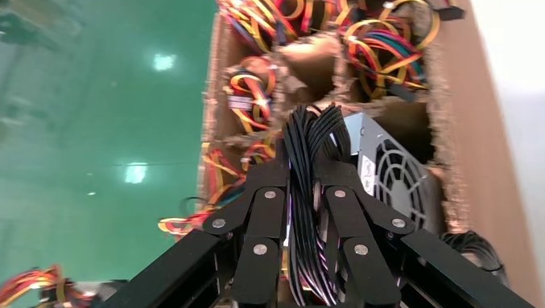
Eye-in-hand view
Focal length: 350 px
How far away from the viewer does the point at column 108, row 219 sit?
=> around 2.20 meters
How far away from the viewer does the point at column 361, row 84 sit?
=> around 0.36 meters
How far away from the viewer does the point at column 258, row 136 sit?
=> around 0.39 meters
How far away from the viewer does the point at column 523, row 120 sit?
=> around 0.46 meters
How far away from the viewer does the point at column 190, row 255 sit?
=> around 0.10 meters
